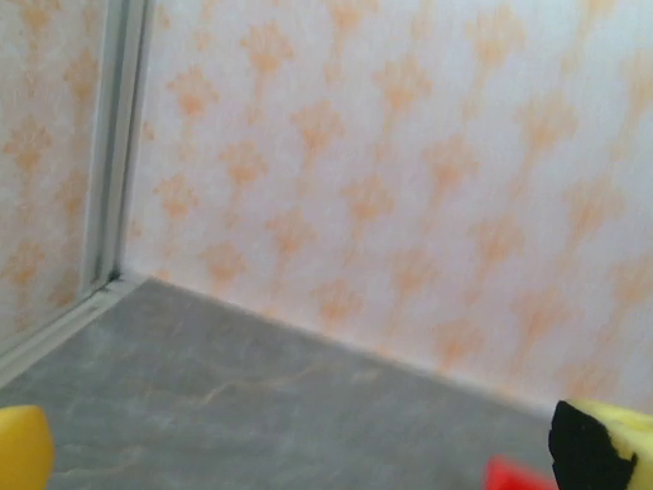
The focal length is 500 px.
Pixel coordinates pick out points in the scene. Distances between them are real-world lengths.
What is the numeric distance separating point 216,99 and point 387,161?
0.653ft

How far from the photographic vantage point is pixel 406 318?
574mm

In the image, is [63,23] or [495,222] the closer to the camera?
[63,23]

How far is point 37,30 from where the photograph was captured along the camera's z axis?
16.01 inches

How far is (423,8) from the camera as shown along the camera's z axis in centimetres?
48.0

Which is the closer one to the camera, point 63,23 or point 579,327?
point 63,23

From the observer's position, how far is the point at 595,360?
1.801 feet

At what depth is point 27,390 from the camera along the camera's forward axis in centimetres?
37.7

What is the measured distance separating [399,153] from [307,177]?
10.2cm

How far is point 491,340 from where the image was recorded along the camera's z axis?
0.563 metres

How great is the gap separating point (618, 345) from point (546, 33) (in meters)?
0.328

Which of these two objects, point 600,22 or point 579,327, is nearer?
point 600,22

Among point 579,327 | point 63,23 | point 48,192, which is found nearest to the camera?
point 63,23

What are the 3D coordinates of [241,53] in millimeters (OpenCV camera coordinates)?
(-90, -204, 522)

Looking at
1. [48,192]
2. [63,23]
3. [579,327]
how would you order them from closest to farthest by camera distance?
[63,23] → [48,192] → [579,327]

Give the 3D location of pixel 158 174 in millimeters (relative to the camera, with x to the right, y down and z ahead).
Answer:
(-200, -83, 579)

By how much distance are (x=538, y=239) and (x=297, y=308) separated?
0.904 ft

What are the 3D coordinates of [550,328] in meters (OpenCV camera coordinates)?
(0.240, 0.091, 0.548)

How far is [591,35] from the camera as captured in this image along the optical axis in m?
0.464

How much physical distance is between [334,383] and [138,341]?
0.645 ft

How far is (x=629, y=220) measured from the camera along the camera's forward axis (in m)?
0.504

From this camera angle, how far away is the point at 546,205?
1.684 ft

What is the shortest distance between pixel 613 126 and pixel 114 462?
0.518 m
